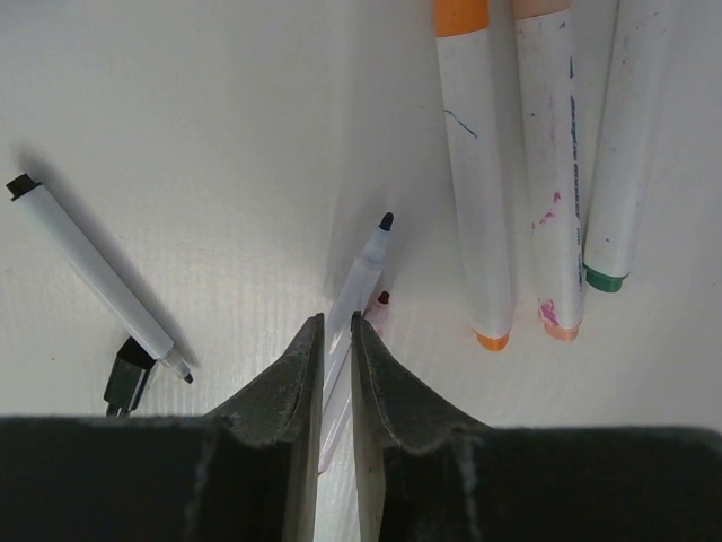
From the lens, the surface at (x=229, y=393) is about 18.1 cm away.
The estimated depth of the surface at (x=80, y=87) from the camera is 13.2 cm.
Given the surface at (x=377, y=325) and the surface at (x=195, y=107), the farther one from the lens is the surface at (x=377, y=325).
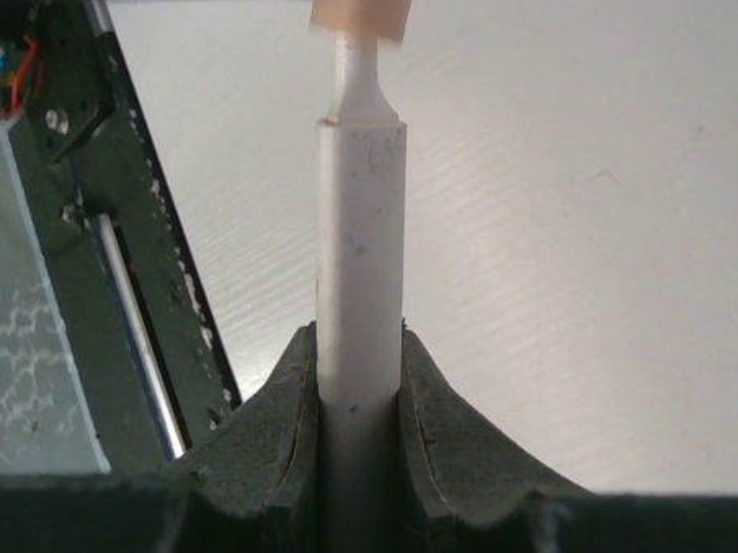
From the lens, the surface at (x=147, y=354) is about 37.6 cm away.
The estimated depth of the surface at (x=593, y=397) from the camera is 23.4 cm.
Given the surface at (x=278, y=92) and the surface at (x=729, y=304), the farther one from the lens is the surface at (x=278, y=92).
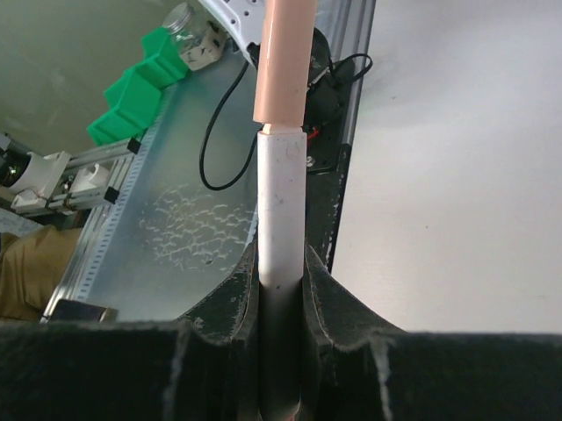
From the lens, the surface at (x=180, y=264) is about 56.9 cm away.
The estimated depth of the surface at (x=515, y=215) from the camera is 35.0 cm.
Given the surface at (x=164, y=203) and the surface at (x=396, y=232), the farther one from the lens is the surface at (x=164, y=203).
